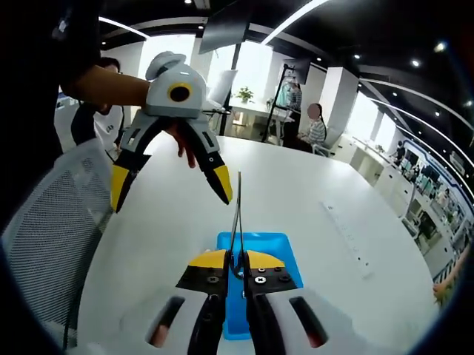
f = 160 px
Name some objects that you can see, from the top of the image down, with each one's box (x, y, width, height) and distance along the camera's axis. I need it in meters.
- black monitor: [284, 58, 26, 27], 1.324 m
- green potted plant: [236, 87, 17, 17], 2.783 m
- white desk: [224, 98, 69, 48], 2.039 m
- gray mesh chair: [312, 126, 30, 31], 1.908 m
- white desk: [333, 134, 59, 52], 2.373 m
- white cabinet: [332, 136, 25, 27], 2.738 m
- white power strip: [320, 202, 53, 76], 0.378 m
- blue plastic tray: [216, 232, 87, 108], 0.263 m

